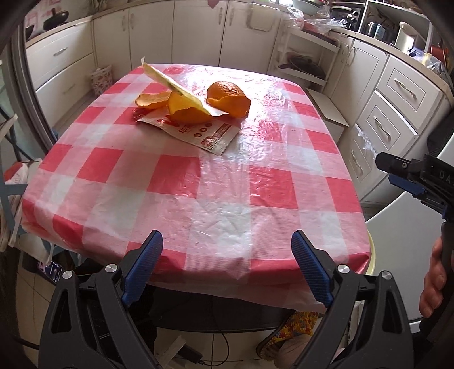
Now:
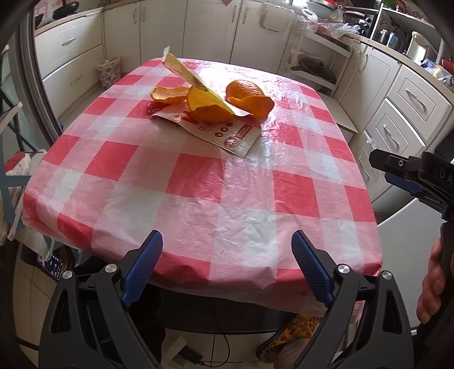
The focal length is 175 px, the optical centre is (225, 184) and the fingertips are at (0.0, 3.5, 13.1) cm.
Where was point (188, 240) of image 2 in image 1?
[166, 233]
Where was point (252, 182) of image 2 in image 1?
[228, 178]
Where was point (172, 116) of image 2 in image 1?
[154, 120]
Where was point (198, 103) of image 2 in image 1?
[177, 107]
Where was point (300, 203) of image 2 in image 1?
[277, 195]
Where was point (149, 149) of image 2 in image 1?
[133, 153]
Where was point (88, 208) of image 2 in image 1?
[80, 209]
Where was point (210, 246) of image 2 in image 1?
[185, 238]
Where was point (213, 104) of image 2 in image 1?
[190, 106]
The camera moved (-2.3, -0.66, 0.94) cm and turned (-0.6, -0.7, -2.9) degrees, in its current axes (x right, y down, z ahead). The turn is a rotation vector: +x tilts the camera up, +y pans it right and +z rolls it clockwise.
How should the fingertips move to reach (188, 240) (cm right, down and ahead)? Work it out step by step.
In image 1: (166, 233)
Lens distortion: too large to triangulate
Depth by eye: about 13.7 cm
Right of the camera: about -3.1 cm
Down from the camera: about 4.6 cm
Offset = (right, down, depth) - fingertips = (-3.1, 4.6, 13.7) - (0.0, 3.5, 13.1) = (-3.1, 1.1, 0.6) cm
If I closed now, would that point be between the fingertips? maybe
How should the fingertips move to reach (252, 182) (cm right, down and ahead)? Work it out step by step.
In image 1: (228, 178)
Lens distortion: small
With the camera's turn undone = (228, 178) rotated by (0.6, 0.7, 2.9) degrees = (230, 176)
Disparity in x = 230 - 252 = -22 px
Pixels from centre = 230 - 225 = 5 px
Depth = (focal length * move right - pixels from centre * move ahead) / disparity = (175 * (-2.3) - 5 * 0.94) / (-22) = (-402.5 - 4.7) / (-22) = -407.2 / (-22) = 18.5 cm
Right of the camera = (x - centre x) * depth / focal length = (252 - 225) * 18.5 / 175 = 2.9 cm
Down from the camera = (y - centre y) * depth / focal length = (182 - 184) * 18.5 / 175 = -0.2 cm
Offset = (right, down, depth) - fingertips = (2.9, -0.2, 18.5) - (0.0, 3.5, 13.1) = (2.9, -3.7, 5.4) cm
If I closed now, would that point be between the fingertips? no
